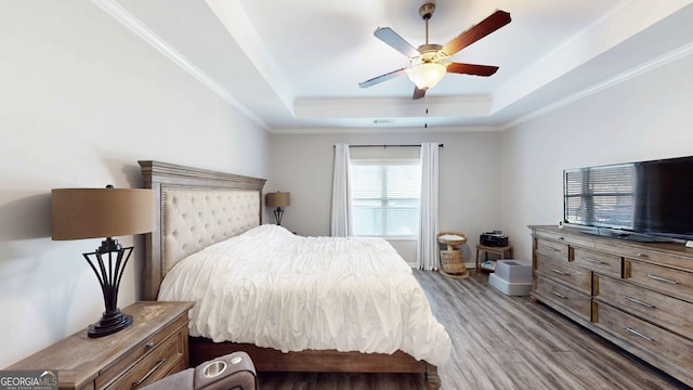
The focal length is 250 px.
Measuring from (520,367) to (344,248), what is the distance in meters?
1.82

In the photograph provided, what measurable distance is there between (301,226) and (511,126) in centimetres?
402

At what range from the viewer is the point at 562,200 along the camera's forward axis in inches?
127

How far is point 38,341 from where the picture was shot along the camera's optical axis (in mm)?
1181

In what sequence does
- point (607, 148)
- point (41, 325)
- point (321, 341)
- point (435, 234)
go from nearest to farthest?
point (41, 325)
point (321, 341)
point (607, 148)
point (435, 234)

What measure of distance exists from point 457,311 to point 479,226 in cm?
212

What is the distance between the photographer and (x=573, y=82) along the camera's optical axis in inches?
105

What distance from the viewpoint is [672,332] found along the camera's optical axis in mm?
1790

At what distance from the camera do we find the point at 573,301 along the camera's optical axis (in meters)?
2.58

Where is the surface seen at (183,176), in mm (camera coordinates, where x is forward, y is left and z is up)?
(2055, 1322, 154)

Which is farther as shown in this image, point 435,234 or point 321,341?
point 435,234

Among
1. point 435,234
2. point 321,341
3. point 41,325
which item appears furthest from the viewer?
point 435,234

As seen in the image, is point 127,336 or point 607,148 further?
point 607,148

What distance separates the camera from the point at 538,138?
3670 mm

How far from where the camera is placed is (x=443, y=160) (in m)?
4.56

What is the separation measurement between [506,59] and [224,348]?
372 centimetres

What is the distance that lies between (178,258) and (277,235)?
4.42 feet

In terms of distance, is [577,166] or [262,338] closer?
[262,338]

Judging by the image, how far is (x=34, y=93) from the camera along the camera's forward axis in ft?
3.83

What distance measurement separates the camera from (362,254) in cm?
261

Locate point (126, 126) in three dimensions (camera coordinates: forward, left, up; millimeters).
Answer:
(1644, 1430, 446)

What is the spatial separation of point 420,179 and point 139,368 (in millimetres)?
4188

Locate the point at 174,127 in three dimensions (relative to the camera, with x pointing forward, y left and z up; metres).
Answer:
(2.08, 1.41, 0.56)
